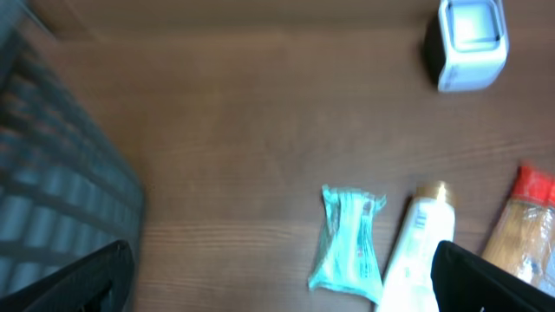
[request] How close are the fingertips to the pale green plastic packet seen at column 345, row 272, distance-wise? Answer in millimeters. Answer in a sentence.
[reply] That's about 249 mm.
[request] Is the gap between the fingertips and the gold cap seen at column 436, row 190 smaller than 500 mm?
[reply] yes
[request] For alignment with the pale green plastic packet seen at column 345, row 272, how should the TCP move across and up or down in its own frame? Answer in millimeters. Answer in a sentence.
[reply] Move 75 mm right and 181 mm down.
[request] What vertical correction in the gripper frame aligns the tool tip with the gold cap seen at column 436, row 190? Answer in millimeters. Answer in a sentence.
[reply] It's 109 mm down.
